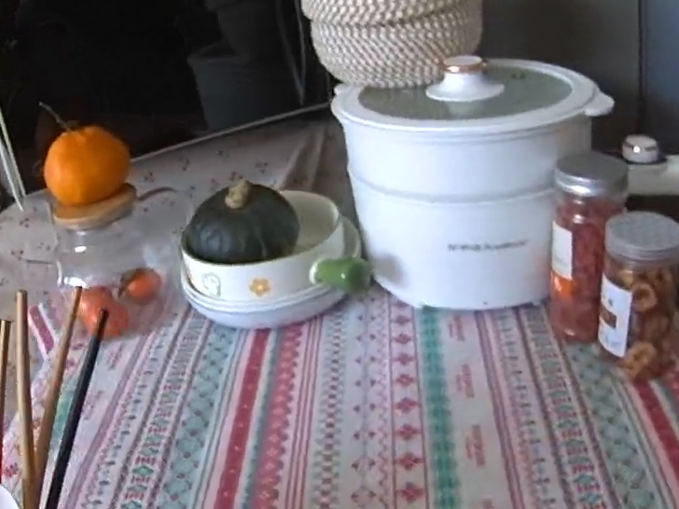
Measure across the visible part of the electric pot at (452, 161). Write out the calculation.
Physical size ≈ 22.4 cm
Opposite edges: (462, 58), (519, 304)
Size in the image = √((519 − 462)² + (304 − 58)²) = 253 px
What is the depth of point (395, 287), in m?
0.63
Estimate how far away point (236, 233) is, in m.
0.60
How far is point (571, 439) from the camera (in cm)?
47.1
